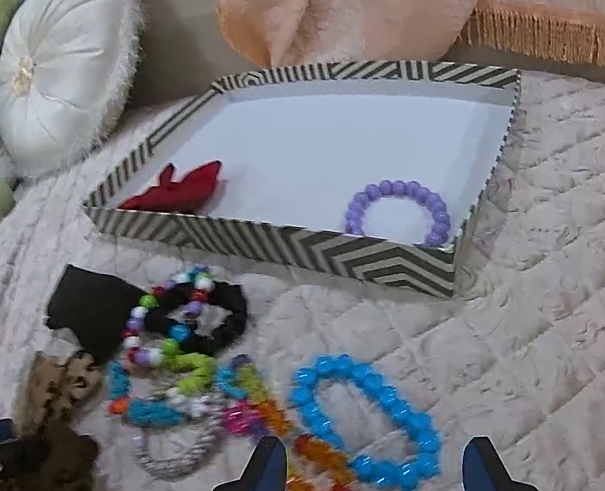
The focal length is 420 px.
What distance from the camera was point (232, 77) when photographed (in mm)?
454

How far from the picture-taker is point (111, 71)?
518 mm

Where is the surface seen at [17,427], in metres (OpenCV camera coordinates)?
(-0.177, 0.093, 0.189)

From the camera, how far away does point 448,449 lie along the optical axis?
142 millimetres

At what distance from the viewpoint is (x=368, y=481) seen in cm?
14.0

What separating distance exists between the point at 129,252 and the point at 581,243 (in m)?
0.326

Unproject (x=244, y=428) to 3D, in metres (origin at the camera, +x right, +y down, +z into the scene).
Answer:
(-0.028, 0.080, 0.172)

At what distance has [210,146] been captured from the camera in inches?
16.06

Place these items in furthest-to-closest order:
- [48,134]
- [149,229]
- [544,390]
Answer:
1. [48,134]
2. [149,229]
3. [544,390]

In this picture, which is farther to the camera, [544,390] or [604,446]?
[544,390]

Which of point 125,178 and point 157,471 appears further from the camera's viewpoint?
point 125,178

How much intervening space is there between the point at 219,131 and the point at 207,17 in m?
0.260

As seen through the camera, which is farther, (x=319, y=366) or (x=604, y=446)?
(x=319, y=366)

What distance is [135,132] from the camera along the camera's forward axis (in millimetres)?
565

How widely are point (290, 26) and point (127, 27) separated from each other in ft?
0.813

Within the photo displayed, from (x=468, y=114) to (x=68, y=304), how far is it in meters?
0.339

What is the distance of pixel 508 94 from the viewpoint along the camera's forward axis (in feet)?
1.014

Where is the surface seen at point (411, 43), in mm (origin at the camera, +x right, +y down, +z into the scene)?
(105, -223, 401)

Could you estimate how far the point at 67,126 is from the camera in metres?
0.535

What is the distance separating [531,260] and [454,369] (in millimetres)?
79

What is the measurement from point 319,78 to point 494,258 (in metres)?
0.279

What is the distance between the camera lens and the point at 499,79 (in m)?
0.306

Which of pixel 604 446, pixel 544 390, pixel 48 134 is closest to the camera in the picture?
pixel 604 446
